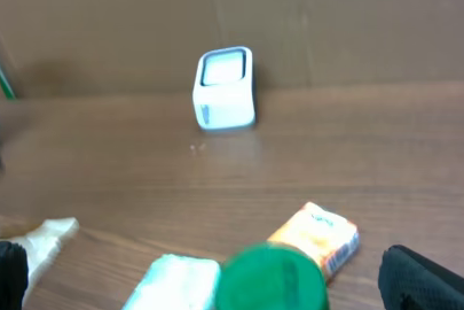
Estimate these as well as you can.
[request] From the hand camera, give the green-lidded jar at (272, 301)'s vertical offset from the gripper centerline.
A) down 10.2 cm B) up 10.2 cm
[reply] A
[request] tool tip to the orange box at (315, 231), distance please
A) 24.9 cm B) 43.4 cm C) 14.2 cm D) 8.2 cm
[reply] A
[request] From the tips of the fingers, how far forward along the approach axis is the green-lidded jar at (272, 301)?
A) 14.7 cm B) 7.4 cm
[reply] B
[request] Measure the sideways offset of the green-lidded jar at (272, 301) from the jaws.
A) right 3.7 cm B) left 3.7 cm
[reply] A
